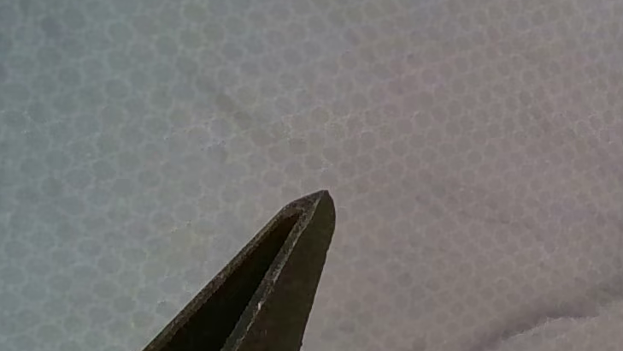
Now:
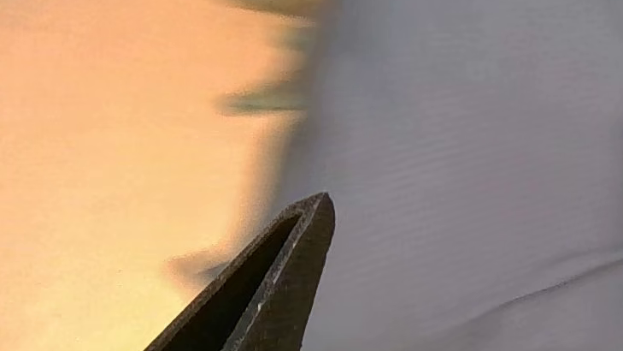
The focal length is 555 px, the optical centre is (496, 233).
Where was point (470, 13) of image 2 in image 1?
out of view
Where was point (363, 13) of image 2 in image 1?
out of view
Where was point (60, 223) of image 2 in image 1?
out of view
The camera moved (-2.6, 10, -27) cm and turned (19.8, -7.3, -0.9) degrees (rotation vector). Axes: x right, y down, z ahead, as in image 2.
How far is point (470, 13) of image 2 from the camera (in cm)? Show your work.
Match in image 1: out of view, so can't triangulate
Estimated depth ≈ 52.0 cm
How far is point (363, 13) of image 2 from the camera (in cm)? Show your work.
Match in image 1: out of view, so can't triangulate
Estimated depth ≈ 50.0 cm
